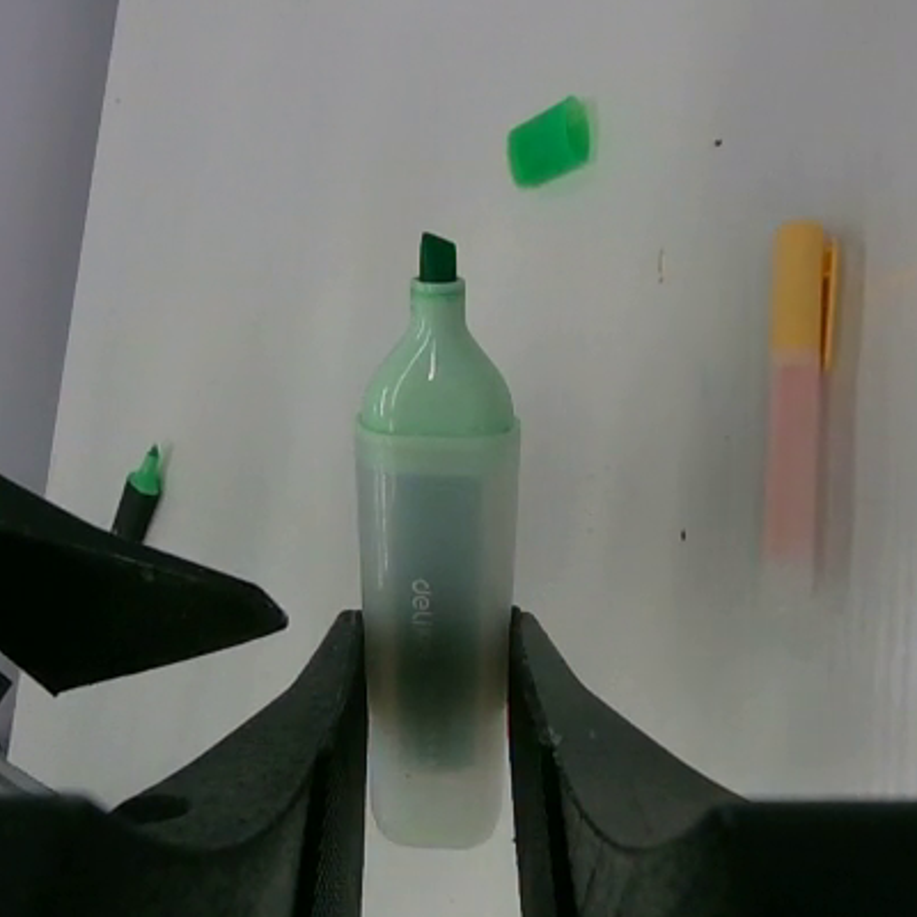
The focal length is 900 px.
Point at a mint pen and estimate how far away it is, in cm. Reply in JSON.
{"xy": [439, 422], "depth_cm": 12.0}
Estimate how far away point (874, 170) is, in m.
0.269
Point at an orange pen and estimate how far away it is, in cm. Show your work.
Location: (805, 255)
Opposite edges: (793, 583), (807, 223)
Size in the image = √((807 - 793)² + (583 - 223)²) = 360 px
True size ≈ 10.7 cm
Distance = focal length · true size / size in the image = 900 · 10.7 / 360 = 26.8 cm
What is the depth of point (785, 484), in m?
0.262
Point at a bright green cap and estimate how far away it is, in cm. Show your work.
Location: (544, 147)
Opposite edges: (509, 164), (587, 125)
Size in the image = √((587 - 509)² + (164 - 125)²) = 87 px
True size ≈ 3.4 cm
Distance = focal length · true size / size in the image = 900 · 3.4 / 87 = 35.2 cm
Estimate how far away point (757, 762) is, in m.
0.273
